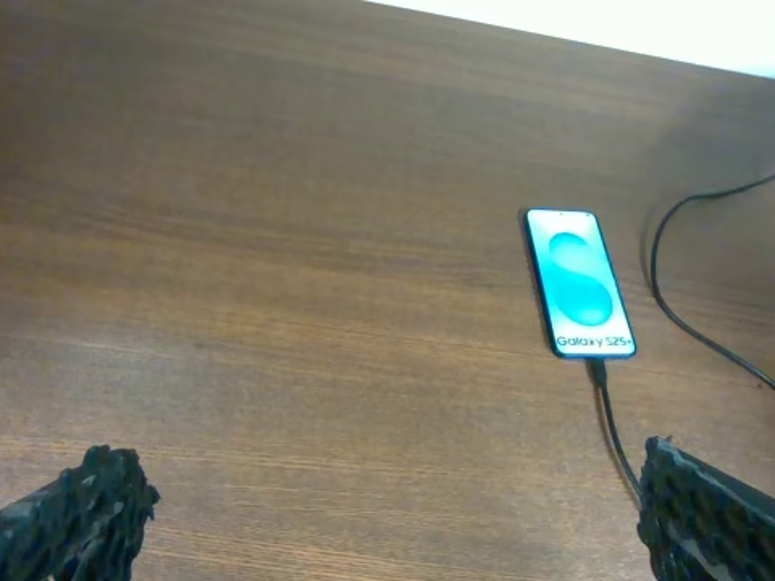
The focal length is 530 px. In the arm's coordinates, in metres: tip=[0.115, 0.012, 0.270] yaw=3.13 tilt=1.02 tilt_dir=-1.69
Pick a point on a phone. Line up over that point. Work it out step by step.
Phone: pixel (582, 300)
Spot straight below the gripper: (322, 573)
Gap right in the image ≈ 0.213 m
Gap up in the image ≈ 0.219 m
Image right, in the arm's axes = (cos(yaw), sin(yaw)) = (cos(3.13), sin(3.13)) = (-1.000, 0.012)
Image up, in the arm's axes = (-sin(yaw), cos(yaw)) = (-0.012, -1.000)
Move = gap right · image right + gap up · image up = 0.213 · (-1.000, 0.012) + 0.219 · (-0.012, -1.000) = (-0.216, -0.216) m
New position = tip + move = (0.115, 0.012) + (-0.216, -0.216) = (-0.101, -0.204) m
Length of the move = √((-0.216)² + (-0.216)²) = 0.305 m
Lined up to begin with (within 0.02 m)? 0.305 ≥ 0.02, so no
